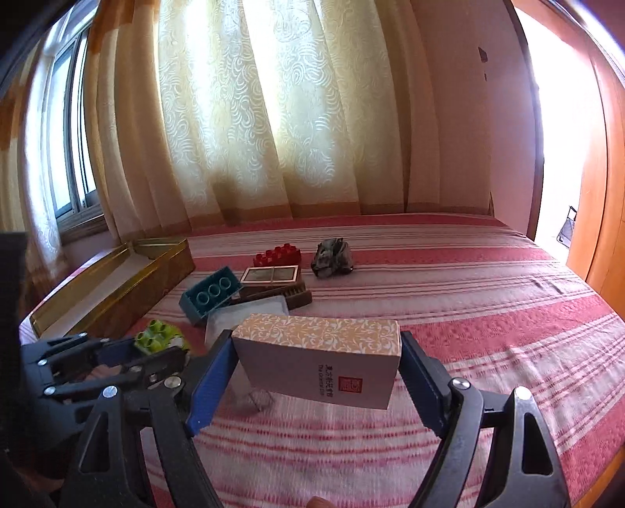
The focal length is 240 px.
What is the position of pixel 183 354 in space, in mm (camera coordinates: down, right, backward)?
(62, -97, -149)

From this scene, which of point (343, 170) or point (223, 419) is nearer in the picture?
point (223, 419)

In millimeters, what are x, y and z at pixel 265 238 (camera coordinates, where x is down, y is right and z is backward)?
(-59, -95, -450)

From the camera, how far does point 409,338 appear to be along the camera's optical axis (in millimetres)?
99

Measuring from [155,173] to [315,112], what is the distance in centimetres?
39.8

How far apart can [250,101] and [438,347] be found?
0.508 metres

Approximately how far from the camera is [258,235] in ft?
1.553

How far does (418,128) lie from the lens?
402 millimetres

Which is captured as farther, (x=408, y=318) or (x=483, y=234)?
(x=483, y=234)

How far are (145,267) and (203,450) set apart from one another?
239 millimetres

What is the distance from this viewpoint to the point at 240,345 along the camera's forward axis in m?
0.106

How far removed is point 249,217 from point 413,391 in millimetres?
521

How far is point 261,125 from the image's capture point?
0.412 meters

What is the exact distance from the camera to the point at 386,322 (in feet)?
0.352

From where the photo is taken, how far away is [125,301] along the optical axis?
0.734ft

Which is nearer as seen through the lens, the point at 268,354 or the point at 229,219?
the point at 268,354

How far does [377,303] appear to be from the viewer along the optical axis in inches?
9.90

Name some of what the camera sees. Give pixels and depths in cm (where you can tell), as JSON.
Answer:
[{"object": "patterned cardboard box", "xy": [318, 358], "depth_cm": 9.6}, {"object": "framed tile", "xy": [270, 274], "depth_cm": 29.1}, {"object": "pink striped bedspread", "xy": [469, 313], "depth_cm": 21.5}, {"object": "clear plastic box", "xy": [234, 313]}]
